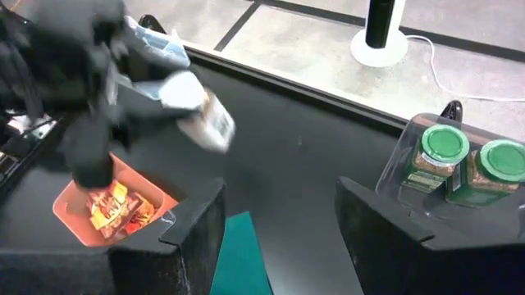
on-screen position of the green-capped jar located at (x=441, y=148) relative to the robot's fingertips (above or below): above
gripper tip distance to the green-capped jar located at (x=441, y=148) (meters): 0.249
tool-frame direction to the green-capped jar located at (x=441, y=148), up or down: down
